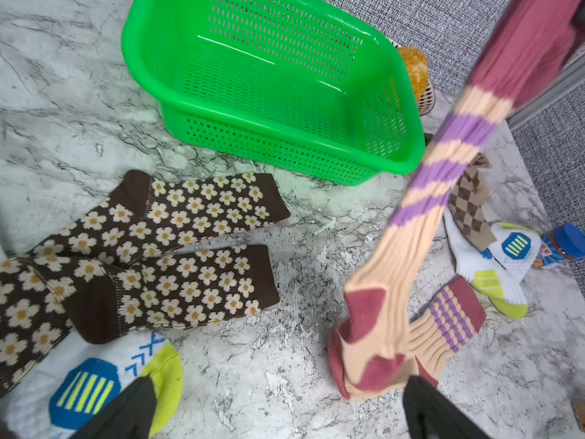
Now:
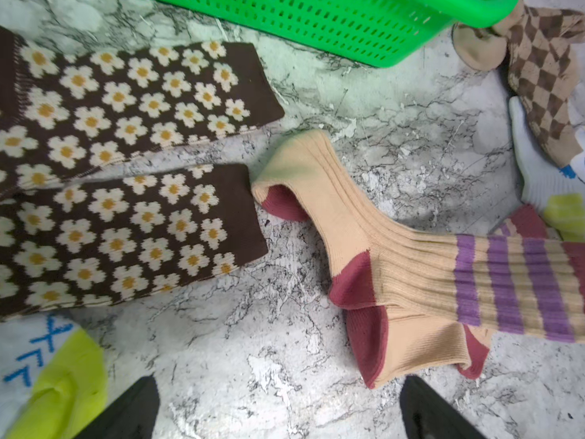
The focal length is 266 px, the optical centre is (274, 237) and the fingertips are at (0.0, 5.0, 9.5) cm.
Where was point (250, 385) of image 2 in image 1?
[266, 393]
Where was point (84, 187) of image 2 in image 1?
[175, 256]
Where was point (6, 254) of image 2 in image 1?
[138, 293]
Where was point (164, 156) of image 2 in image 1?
[217, 239]
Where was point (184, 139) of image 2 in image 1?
[231, 229]
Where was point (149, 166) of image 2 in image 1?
[209, 245]
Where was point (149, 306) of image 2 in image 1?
[204, 332]
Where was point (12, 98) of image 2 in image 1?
[143, 207]
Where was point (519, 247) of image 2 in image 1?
[456, 306]
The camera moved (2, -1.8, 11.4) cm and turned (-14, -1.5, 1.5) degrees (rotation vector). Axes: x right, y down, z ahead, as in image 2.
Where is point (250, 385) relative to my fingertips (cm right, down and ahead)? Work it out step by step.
In image 1: (266, 393)
Lens distortion: small
Without the rotation = (266, 393) rotated by (14, 1.5, -1.5) degrees = (276, 315)
Parallax in y = 315 - 385 = -70 px
Pixels from centre = 315 - 237 = 78 px
Depth = (focal length * move down - pixels from centre * move ahead) / parallax = (266 * (-1.8) - 78 * 11.4) / (-70) = (-478.8 - 889.2) / (-70) = -1368 / (-70) = 19.5 cm
Right of the camera ≈ -1.8 cm
Down from the camera ≈ 10.1 cm
Offset = (right, down, depth) - fingertips = (-1.8, 10.1, 19.5) - (0.0, 5.0, 9.5) = (-1.8, 5.1, 10.0) cm
Between the fingers? no
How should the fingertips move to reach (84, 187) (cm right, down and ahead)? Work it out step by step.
In image 1: (175, 256)
Lens distortion: small
Without the rotation = (175, 256) rotated by (14, 1.5, -1.5) degrees = (181, 193)
Parallax in x = 181 - 84 = 97 px
Pixels from centre = 181 - 274 = -93 px
Depth = (focal length * move right - pixels from centre * move ahead) / parallax = (266 * 2 - (-93) * 11.4) / 97 = (532 - (-1060.2)) / 97 = 1592.2 / 97 = 16.4 cm
Right of the camera ≈ -11.7 cm
Down from the camera ≈ -2.9 cm
Offset = (right, down, depth) - fingertips = (-11.7, -2.9, 16.4) - (0.0, 5.0, 9.5) = (-11.7, -7.9, 6.9) cm
Between the fingers? no
